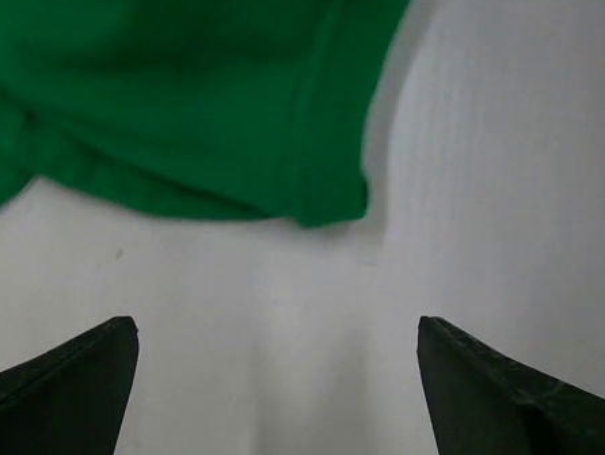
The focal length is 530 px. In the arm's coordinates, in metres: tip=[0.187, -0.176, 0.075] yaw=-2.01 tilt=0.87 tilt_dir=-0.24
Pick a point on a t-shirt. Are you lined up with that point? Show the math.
T-shirt: at (156, 72)
Going straight down, the gripper lands at: (318, 303)
Offset right in the picture ~ -0.051 m
Offset up in the picture ~ 0.085 m
Picture right, in the arm's axes = (cos(yaw), sin(yaw)) = (cos(-2.01), sin(-2.01)) = (-0.425, -0.905)
Picture up, in the arm's axes = (-sin(yaw), cos(yaw)) = (0.905, -0.425)
Move = offset right * picture right + offset up * picture up = -0.051 * (-0.425, -0.905) + 0.085 * (0.905, -0.425) = (0.099, 0.010) m
Target = tip + move = (0.187, -0.176) + (0.099, 0.010) = (0.286, -0.166) m
Length of the move = sqrt(0.099**2 + 0.010**2) = 0.100 m
Lined up (within 0.02 m)? 0.100 >= 0.02, so no
